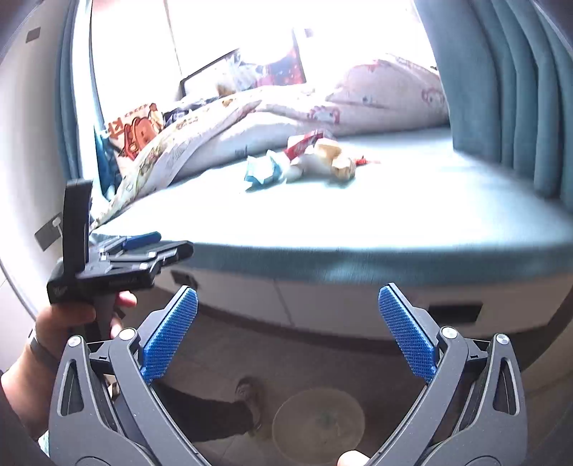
[request] depth from camera for pixel <291, 104>
[reply] About 64.4 cm from the camera.
[request] what depth is pixel <340, 115> at
[reply] I'd estimate 58.3 cm.
[request] How far back from the lens is pixel <270, 83>?
[reply] Approximately 89.4 cm.
[request] Pixel <238, 213> and pixel <466, 312>: which of them is farther from the lens?
[reply] Pixel <238, 213> lies farther out.
